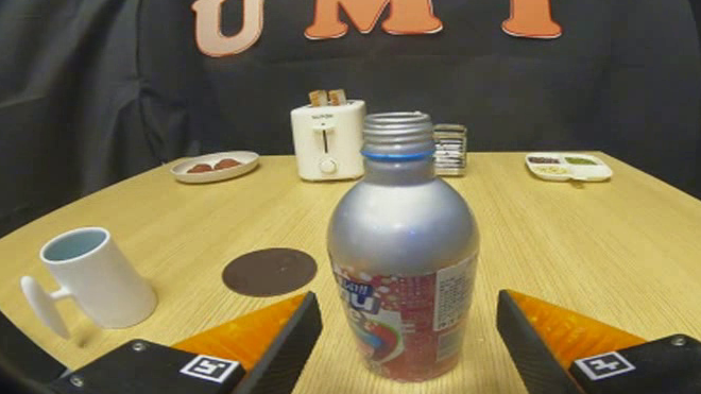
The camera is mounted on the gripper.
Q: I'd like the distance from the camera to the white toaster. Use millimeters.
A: 647
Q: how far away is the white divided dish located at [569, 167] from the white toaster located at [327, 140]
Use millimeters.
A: 477
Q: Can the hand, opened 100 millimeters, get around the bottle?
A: yes
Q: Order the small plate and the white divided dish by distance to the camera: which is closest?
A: white divided dish
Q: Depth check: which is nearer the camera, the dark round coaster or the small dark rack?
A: dark round coaster
